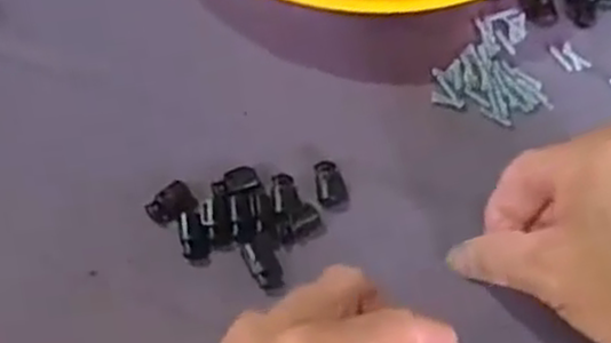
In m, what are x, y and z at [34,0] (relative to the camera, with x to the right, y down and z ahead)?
(-0.141, -0.089, 0.433)

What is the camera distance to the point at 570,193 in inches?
12.58

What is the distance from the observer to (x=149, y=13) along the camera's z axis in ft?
1.44

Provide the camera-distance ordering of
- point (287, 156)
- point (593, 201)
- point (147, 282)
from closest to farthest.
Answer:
point (593, 201)
point (147, 282)
point (287, 156)

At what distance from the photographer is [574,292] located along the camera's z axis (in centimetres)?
31.0

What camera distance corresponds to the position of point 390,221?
37.9cm

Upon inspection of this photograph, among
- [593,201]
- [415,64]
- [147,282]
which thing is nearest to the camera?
[593,201]

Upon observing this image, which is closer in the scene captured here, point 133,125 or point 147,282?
point 147,282

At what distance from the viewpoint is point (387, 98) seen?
1.365 feet

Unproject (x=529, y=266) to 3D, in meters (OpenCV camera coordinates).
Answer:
(0.085, 0.037, 0.329)

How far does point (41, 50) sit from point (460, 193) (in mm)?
216

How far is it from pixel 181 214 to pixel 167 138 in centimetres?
4.8

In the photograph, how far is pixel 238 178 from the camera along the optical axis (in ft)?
1.23

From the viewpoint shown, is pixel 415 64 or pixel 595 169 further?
pixel 415 64

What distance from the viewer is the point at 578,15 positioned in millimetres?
456

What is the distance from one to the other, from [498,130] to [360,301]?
14.0 cm

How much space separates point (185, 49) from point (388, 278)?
15.8 centimetres

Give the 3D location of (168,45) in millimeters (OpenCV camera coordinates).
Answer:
(-70, -64, 428)

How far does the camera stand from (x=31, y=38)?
1.382ft

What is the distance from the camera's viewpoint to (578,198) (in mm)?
316

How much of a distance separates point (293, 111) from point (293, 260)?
0.265ft

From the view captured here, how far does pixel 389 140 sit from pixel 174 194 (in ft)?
0.34
